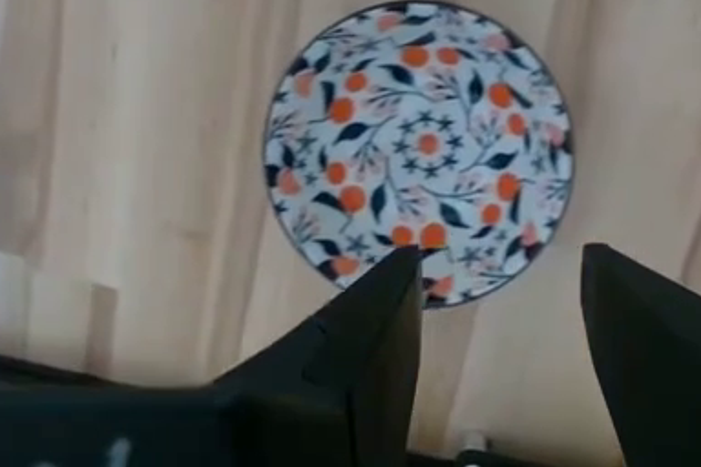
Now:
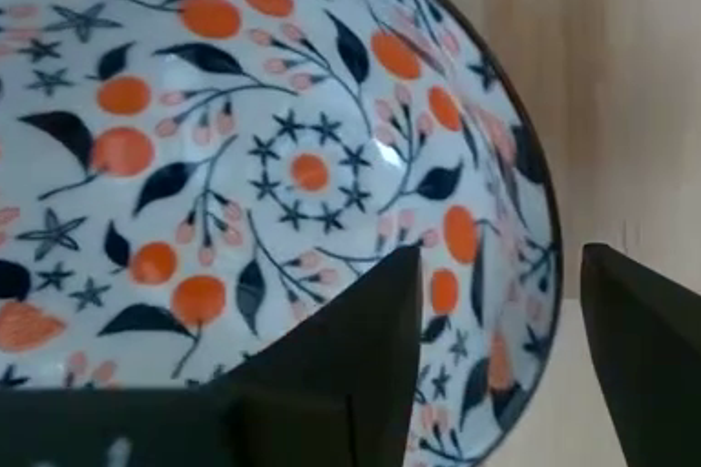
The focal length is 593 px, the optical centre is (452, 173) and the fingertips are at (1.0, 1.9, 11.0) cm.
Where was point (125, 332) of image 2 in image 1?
[321, 203]
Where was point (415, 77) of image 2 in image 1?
[505, 107]
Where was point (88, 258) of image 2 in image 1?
[312, 160]
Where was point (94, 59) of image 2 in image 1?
[357, 62]
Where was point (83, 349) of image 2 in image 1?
[306, 204]
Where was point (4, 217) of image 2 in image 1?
[296, 127]
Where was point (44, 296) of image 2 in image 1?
[297, 172]
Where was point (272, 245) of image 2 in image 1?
[395, 178]
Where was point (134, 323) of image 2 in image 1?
[325, 200]
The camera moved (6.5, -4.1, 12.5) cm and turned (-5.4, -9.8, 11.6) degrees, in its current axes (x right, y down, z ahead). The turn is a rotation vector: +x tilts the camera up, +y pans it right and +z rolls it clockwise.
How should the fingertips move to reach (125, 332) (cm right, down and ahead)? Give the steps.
Same point in image 1: (321, 203)
Lens distortion: small
Without the rotation = (321, 203) rotated by (5.4, 9.8, -11.6) degrees = (427, 162)
Shift in x = 427 - 125 = 302 px
Pixels from centre = 427 - 452 = -25 px
Depth = (focal length × move right - pixels from centre × move ahead) / shift = (593 × 6.5 - (-25) × 12.5) / 302 = (3854.5 - (-312.5)) / 302 = 4167 / 302 = 13.8 cm
Right of the camera = (x - centre x) × depth / focal length = (125 - 452) × 13.8 / 593 = -7.6 cm
Down from the camera = (y - centre y) × depth / focal length = (332 - 173) × 13.8 / 593 = 3.7 cm
From the fingertips = (right, down, depth) - fingertips = (-7.6, 3.7, 13.8) - (1.0, 1.9, 11.0) = (-8.6, 1.8, 2.8) cm
Between the fingers? no
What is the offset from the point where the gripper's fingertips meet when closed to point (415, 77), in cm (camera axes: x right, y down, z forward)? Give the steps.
Same point in image 1: (505, 107)
Lens distortion: small
Without the rotation = (505, 107) rotated by (5.4, 9.8, -11.6) degrees = (590, 27)
Shift in x = 590 - 415 = 175 px
Pixels from centre = 590 - 452 = 138 px
Depth = (focal length × move right - pixels from centre × move ahead) / shift = (593 × 6.5 - 138 × 12.5) / 175 = (3854.5 - 1725) / 175 = 2129.5 / 175 = 12.2 cm
Right of the camera = (x - centre x) × depth / focal length = (415 - 452) × 12.2 / 593 = -0.8 cm
Down from the camera = (y - centre y) × depth / focal length = (77 - 173) × 12.2 / 593 = -2.0 cm
From the fingertips = (right, down, depth) - fingertips = (-0.8, -2.0, 12.2) - (1.0, 1.9, 11.0) = (-1.8, -3.9, 1.2) cm
Between the fingers? no
